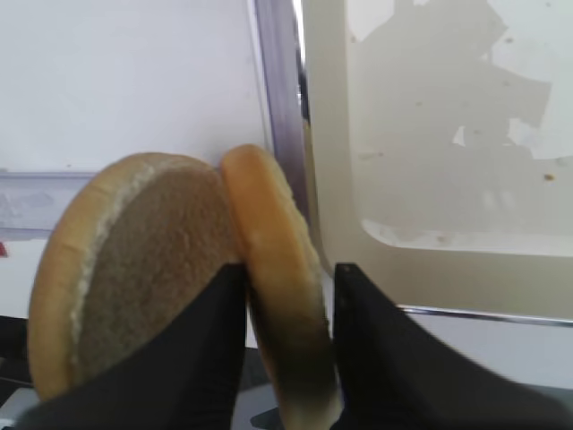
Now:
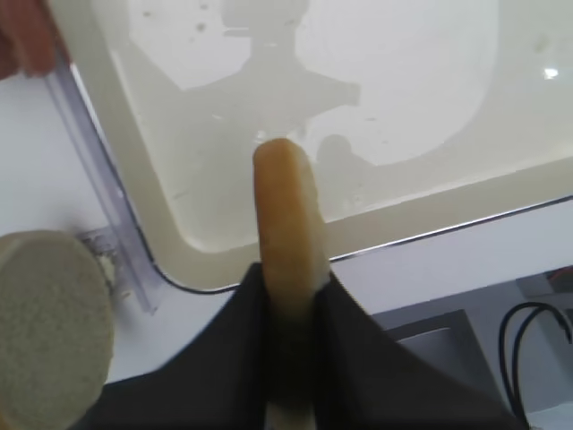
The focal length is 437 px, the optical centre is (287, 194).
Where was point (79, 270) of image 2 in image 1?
[214, 222]
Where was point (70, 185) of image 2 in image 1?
[228, 103]
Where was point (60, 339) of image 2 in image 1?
[175, 312]
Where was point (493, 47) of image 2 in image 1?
out of view
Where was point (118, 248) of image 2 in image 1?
hidden
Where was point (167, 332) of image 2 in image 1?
hidden
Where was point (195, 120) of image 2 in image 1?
[442, 49]
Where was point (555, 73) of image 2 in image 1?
out of view
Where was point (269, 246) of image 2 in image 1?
moved
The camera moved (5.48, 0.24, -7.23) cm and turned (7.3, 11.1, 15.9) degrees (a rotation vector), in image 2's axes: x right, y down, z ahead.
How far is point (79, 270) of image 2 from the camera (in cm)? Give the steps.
In image 1: (214, 222)
Lens distortion: small
Without the rotation = (214, 222) rotated by (-7.3, -11.1, -15.9) degrees = (141, 314)
Disparity in x = 141 - 79 = 62 px
Pixels from centre = 141 - 287 = -146 px
Depth = (focal length * move right - pixels from centre * move ahead) / disparity = (437 * 5.48 - (-146) * (-7.23)) / 62 = (2394.76 - 1055.58) / 62 = 1339.18 / 62 = 21.6 cm
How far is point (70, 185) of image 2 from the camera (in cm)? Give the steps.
In image 1: (228, 103)
Lens distortion: small
Without the rotation = (228, 103) rotated by (-7.3, -11.1, -15.9) degrees = (125, 188)
Disparity in x = 125 - 70 = 55 px
Pixels from centre = 125 - 287 = -162 px
Depth = (focal length * move right - pixels from centre * move ahead) / disparity = (437 * 5.48 - (-162) * (-7.23)) / 55 = (2394.76 - 1171.26) / 55 = 1223.5 / 55 = 22.2 cm
